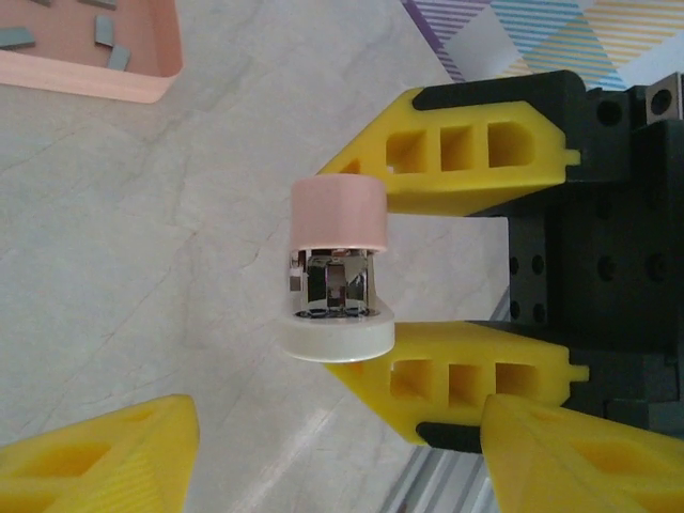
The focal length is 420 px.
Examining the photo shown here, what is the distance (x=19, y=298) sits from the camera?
258 millimetres

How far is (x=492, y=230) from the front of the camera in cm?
57.1

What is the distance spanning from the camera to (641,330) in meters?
0.096

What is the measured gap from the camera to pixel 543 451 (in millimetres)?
67

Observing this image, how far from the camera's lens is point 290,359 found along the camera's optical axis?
13.75 inches

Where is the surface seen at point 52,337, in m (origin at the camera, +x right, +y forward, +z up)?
(-0.178, 0.262, -0.050)

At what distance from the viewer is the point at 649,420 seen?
8.7 centimetres

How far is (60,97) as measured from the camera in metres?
0.304

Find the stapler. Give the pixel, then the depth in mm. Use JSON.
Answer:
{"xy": [337, 276], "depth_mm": 94}

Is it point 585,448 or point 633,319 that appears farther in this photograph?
point 633,319

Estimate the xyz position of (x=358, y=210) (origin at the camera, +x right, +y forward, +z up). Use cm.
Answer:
(0.5, 8.6, 1.0)

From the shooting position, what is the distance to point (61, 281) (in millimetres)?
273

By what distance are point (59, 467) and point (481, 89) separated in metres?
0.112

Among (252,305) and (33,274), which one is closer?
(33,274)

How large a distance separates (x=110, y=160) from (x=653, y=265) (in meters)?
0.333

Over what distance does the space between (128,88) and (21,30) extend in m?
0.078

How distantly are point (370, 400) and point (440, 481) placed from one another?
359 mm

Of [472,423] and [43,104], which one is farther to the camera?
[43,104]
